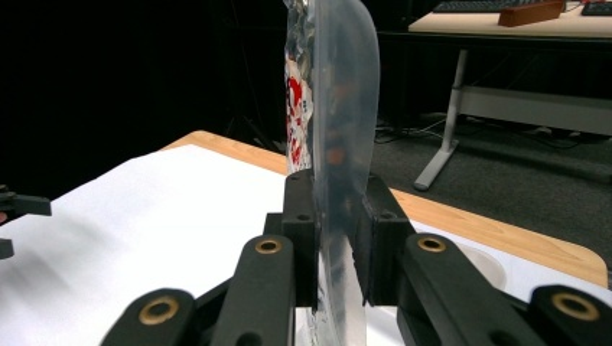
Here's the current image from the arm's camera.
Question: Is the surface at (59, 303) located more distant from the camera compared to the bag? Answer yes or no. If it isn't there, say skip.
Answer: Yes.

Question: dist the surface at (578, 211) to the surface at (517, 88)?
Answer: 68 centimeters.

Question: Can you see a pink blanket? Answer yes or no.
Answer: No.

